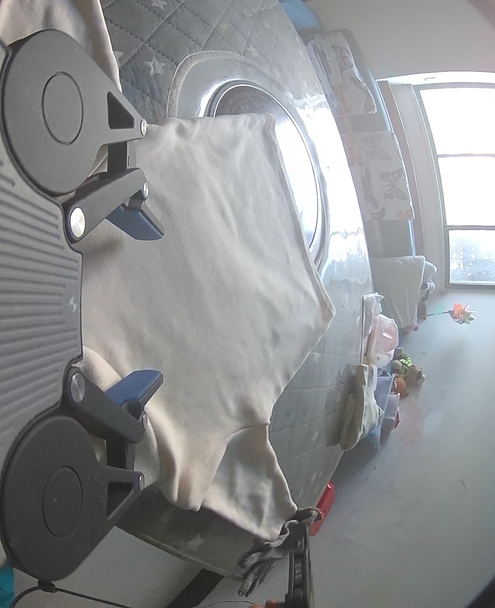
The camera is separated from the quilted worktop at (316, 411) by 40.3 centimeters.
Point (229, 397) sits 23.4 centimeters from the camera.
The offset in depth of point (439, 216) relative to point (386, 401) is 53.5 centimeters.
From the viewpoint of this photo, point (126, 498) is 7.5 centimeters away.
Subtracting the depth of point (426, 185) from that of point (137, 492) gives -180.6 centimeters.
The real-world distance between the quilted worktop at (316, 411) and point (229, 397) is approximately 23.3 centimeters.
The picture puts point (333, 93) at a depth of 125.2 centimeters.
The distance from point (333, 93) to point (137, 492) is 190.6 centimeters.
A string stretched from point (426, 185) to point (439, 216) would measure 31.7 centimeters.
